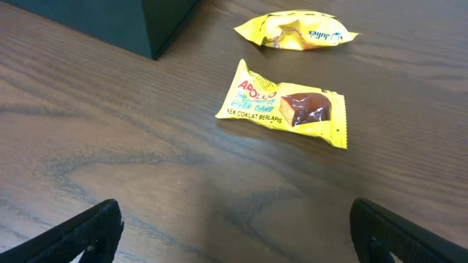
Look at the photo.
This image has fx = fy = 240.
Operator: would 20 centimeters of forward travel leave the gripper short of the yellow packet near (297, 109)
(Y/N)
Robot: N.
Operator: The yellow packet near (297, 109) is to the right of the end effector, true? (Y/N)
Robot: Y.
